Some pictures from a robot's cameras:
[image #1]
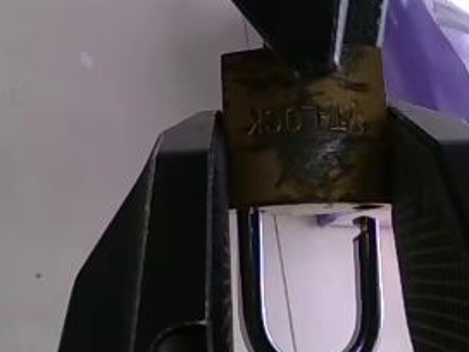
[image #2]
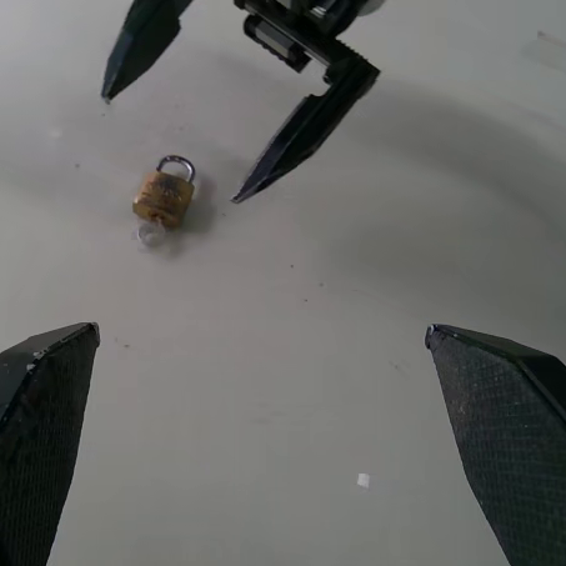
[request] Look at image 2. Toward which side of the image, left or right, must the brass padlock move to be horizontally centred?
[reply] right
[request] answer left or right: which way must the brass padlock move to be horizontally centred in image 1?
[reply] left
